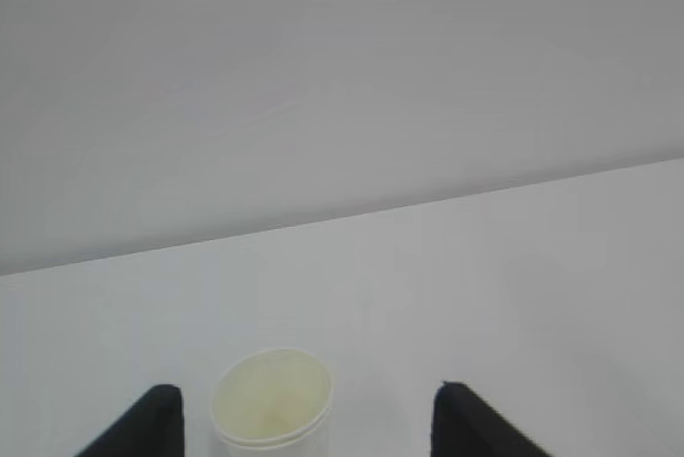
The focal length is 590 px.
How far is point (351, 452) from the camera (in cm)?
41.4
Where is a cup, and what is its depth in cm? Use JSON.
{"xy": [270, 405], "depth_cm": 39.8}
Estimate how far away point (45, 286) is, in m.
0.610
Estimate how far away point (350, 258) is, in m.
0.589
